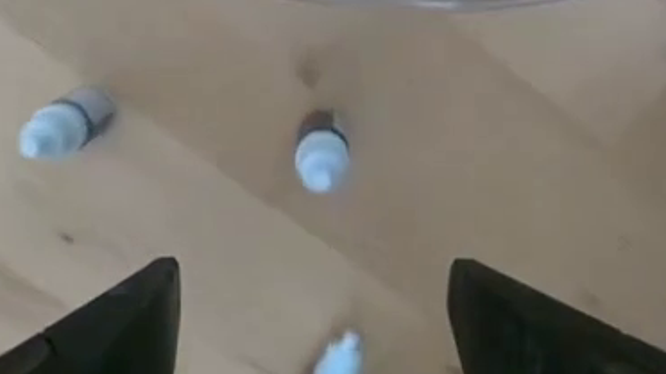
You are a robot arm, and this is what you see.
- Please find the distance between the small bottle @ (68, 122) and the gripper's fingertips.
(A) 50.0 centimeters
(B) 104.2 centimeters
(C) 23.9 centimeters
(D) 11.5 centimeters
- D
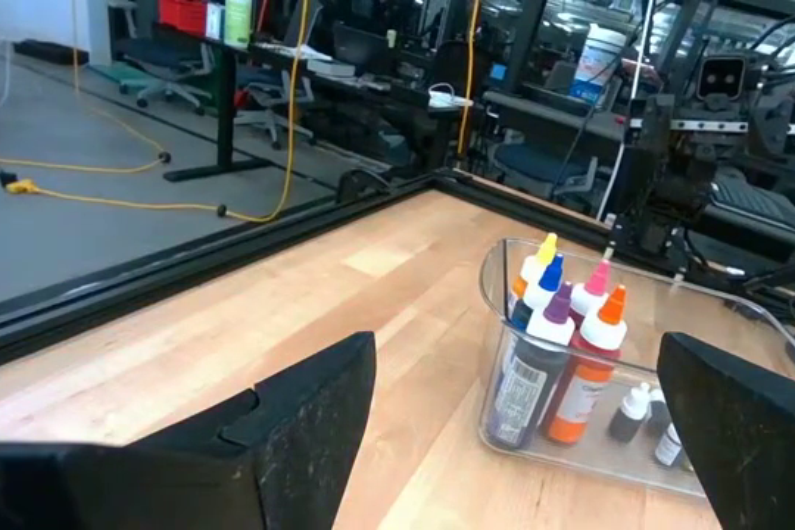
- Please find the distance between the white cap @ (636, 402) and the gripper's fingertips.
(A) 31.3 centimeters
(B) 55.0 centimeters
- A
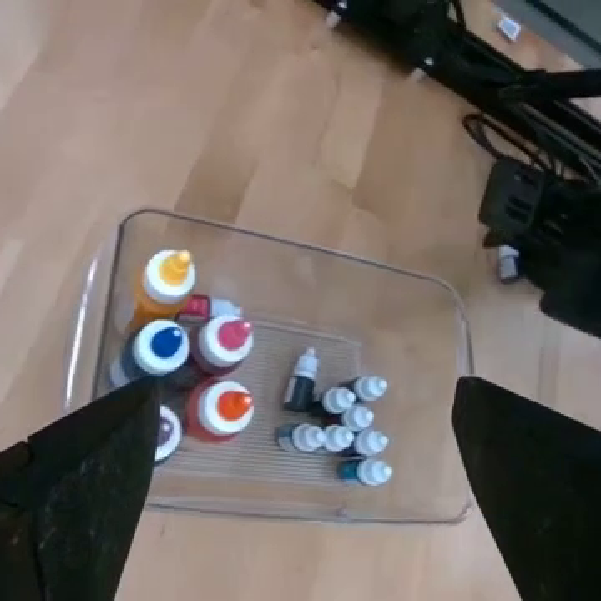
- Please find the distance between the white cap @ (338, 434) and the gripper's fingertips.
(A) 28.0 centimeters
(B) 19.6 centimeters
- A
